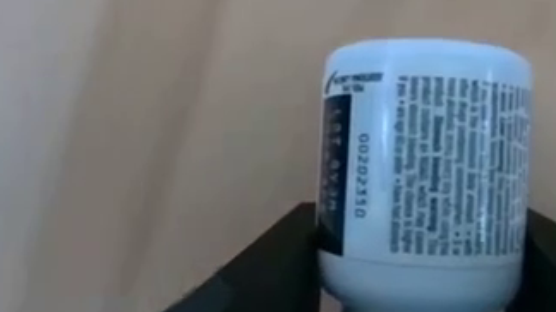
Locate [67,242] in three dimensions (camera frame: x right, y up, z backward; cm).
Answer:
(-4.3, -1.8, -12.1)

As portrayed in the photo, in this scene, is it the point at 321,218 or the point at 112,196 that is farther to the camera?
the point at 112,196

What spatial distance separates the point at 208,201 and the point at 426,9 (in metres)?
0.058

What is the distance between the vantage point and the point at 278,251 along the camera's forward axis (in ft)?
0.271

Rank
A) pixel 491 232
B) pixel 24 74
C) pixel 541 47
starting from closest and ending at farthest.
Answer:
pixel 491 232 < pixel 541 47 < pixel 24 74

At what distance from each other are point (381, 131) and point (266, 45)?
0.146ft

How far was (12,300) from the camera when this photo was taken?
0.123 metres

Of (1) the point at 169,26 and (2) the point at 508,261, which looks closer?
(2) the point at 508,261

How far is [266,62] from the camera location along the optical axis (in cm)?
11.3

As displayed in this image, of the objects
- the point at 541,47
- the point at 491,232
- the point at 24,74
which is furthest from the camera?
the point at 24,74

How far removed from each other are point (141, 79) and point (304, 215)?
0.154 ft

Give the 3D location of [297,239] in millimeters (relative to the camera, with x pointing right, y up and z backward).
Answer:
(3, -13, -87)

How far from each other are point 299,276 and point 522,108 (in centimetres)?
4.1

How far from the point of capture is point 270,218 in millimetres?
113

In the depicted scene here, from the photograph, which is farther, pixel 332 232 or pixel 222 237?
pixel 222 237

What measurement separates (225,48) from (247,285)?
0.057m

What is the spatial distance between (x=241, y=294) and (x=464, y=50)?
4.4 centimetres

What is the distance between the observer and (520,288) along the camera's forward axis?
0.278 feet

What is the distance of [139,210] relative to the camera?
118 mm

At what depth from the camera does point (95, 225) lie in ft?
0.393

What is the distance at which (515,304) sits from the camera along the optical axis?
0.289 feet

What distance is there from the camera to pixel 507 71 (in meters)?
0.077

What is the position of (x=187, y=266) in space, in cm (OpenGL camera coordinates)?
(-1.8, -2.2, -11.6)
